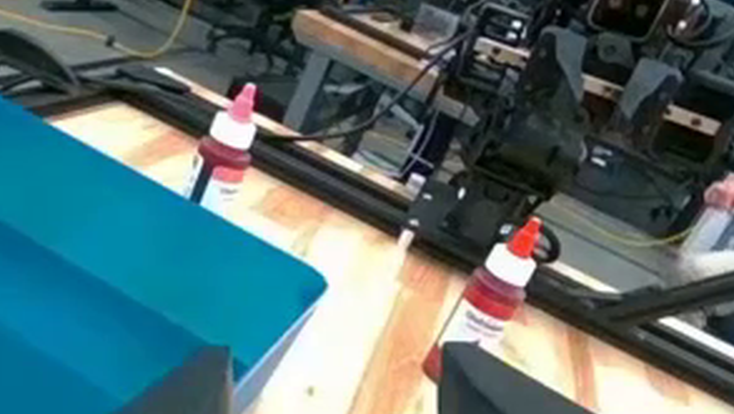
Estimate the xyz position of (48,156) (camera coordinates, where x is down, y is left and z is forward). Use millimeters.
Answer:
(-29, 184, 452)

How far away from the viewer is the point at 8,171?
458mm

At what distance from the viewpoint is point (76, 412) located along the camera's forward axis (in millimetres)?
266

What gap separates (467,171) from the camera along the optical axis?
0.753 meters

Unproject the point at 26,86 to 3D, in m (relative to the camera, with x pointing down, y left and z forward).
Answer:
(-0.102, 0.288, 0.659)

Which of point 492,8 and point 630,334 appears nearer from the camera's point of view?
point 492,8

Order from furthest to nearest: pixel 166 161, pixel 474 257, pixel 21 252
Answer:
pixel 474 257 > pixel 166 161 > pixel 21 252

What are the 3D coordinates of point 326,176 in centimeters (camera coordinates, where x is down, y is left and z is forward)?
(-2.9, 4.2, 79.8)

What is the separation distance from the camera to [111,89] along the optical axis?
764 mm

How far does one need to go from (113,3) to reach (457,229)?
367.5 cm

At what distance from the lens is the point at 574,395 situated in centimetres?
61.4

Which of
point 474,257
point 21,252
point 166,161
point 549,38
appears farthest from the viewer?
point 474,257

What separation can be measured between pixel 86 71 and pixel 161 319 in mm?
388

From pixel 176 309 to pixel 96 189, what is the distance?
8.2cm

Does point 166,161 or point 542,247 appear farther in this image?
point 542,247

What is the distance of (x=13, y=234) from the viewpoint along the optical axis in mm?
454

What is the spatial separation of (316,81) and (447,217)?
1.005 meters

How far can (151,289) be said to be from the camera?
452mm

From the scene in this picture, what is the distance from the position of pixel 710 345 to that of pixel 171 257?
1.875 feet

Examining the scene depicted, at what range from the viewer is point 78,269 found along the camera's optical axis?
0.454m

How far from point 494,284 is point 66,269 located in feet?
0.845

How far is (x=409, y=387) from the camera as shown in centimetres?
51.2

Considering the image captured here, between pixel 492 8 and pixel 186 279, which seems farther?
pixel 492 8
